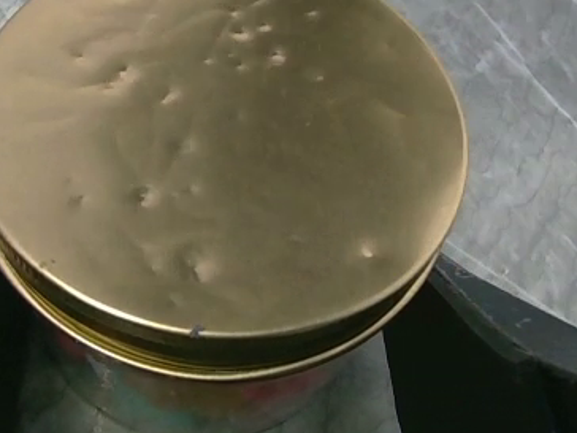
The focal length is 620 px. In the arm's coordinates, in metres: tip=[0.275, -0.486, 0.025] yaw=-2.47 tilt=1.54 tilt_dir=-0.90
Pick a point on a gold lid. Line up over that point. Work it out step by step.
Gold lid: at (217, 138)
Where the gripper would land: (214, 236)
Gap right in the image ≈ -0.006 m
Gap up in the image ≈ -0.016 m, ignoring height (the point only appears above the landing spot because of the viewpoint)
Image right, in the arm's axes = (cos(yaw), sin(yaw)) = (cos(-2.47), sin(-2.47)) = (-0.783, -0.622)
Image up, in the arm's axes = (-sin(yaw), cos(yaw)) = (0.622, -0.783)
Move = gap right × image right + gap up × image up = -0.006 × (-0.783, -0.622) + (-0.016) × (0.622, -0.783) = (-0.005, 0.016) m
New position = tip + move = (0.275, -0.486) + (-0.005, 0.016) = (0.270, -0.470) m
Distance to move = √((-0.005)² + 0.016²) = 0.017 m
Already lined up (within 0.02 m)? 0.017 < 0.02, so yes
